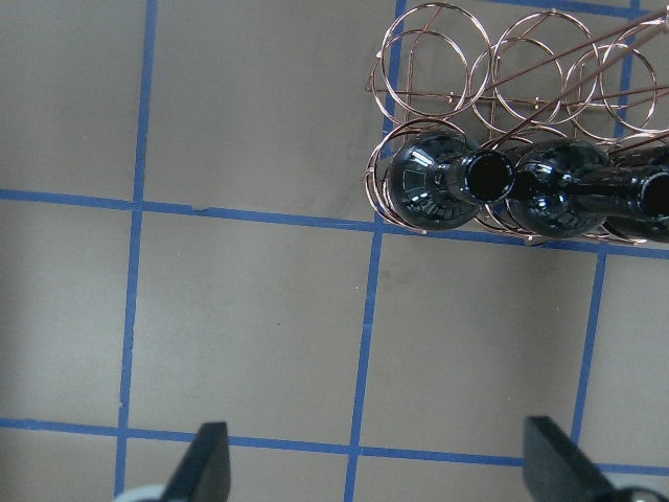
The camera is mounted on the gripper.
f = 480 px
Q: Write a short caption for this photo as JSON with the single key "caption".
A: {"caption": "Dark bottles standing in a copper-coloured wire rack on a surface marked with a blue grid"}
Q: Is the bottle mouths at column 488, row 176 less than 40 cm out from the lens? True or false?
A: True.
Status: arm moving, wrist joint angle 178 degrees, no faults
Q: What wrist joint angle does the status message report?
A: 178 degrees
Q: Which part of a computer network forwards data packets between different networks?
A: A router
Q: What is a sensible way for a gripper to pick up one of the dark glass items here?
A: Grip the neck gently, lift straight up
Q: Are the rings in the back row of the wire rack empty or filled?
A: Empty
